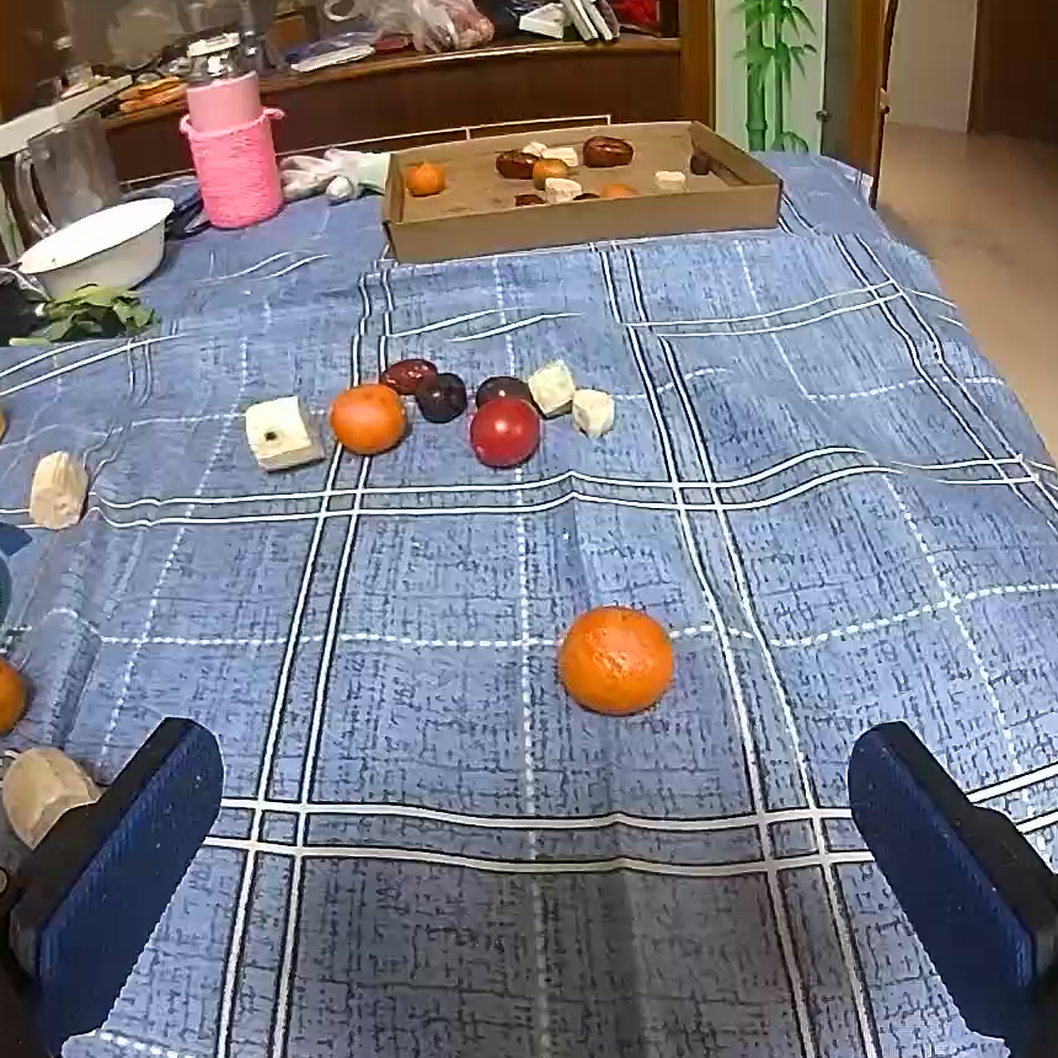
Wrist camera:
**Question:** Out of the cardboard box and the orange, which one is the farther away?
a. the cardboard box
b. the orange
**Answer:** a.

**Question:** For my lab report, what is the width of the orange?
a. 6.9 cm
b. 13.2 cm
c. 3.6 cm
d. 25.2 cm
**Answer:** c.

**Question:** Find the distance between the red apple and the camera.
a. 105.5 cm
b. 58.4 cm
c. 17.9 cm
d. 32.3 cm
**Answer:** d.

